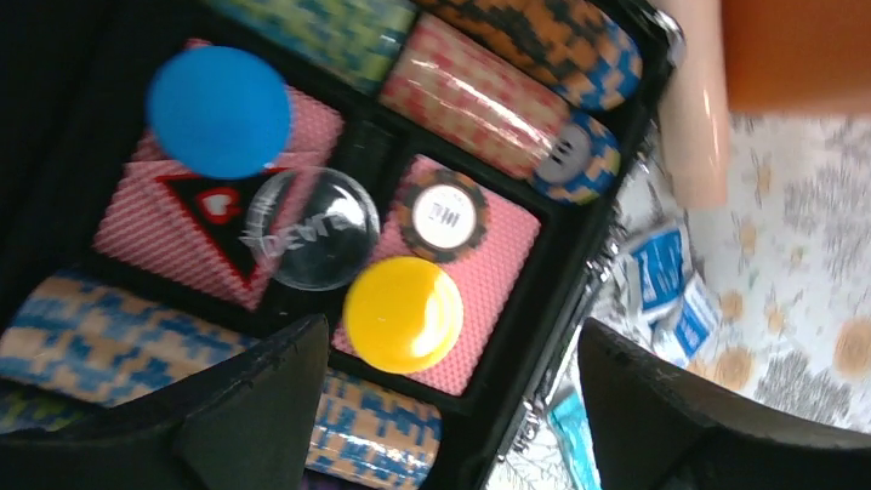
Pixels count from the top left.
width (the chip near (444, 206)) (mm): 40
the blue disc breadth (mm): 50
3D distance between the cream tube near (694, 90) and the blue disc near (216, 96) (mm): 216
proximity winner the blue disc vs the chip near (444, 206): blue disc
